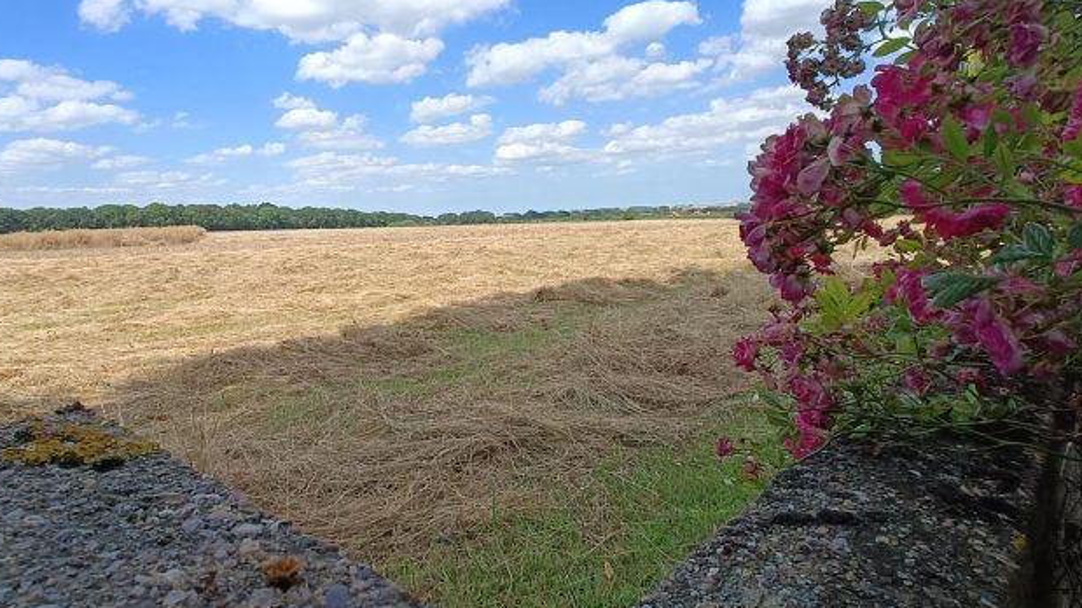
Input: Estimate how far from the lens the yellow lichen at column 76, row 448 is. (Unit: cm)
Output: Roughly 36.1 cm
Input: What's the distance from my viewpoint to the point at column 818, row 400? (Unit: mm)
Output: Roughly 364 mm
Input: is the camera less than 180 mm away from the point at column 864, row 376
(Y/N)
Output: N
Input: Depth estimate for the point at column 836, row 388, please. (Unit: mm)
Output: Roughly 367 mm
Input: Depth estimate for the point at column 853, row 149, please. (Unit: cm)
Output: Roughly 27.3 cm
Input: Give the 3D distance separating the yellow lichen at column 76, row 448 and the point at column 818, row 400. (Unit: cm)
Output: Roughly 33.5 cm
